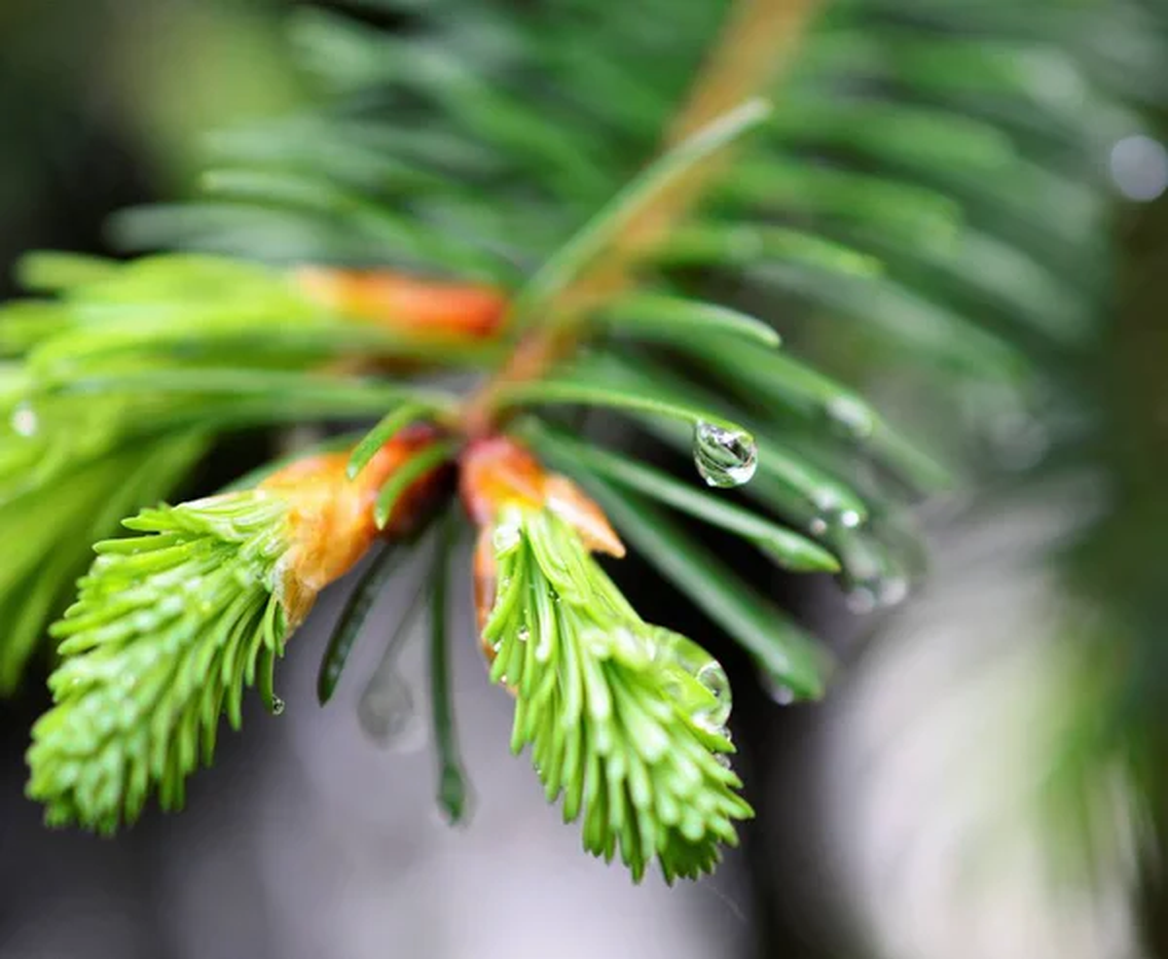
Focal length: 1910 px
The depth at the dew drop on needle at pixel <390, 712> is 13.3cm.
The depth of the reddish brown bud at pixel <526, 491> is 10.3cm.
Physically, the orange bud sheath at pixel <407, 302> is about 1.3cm in length.
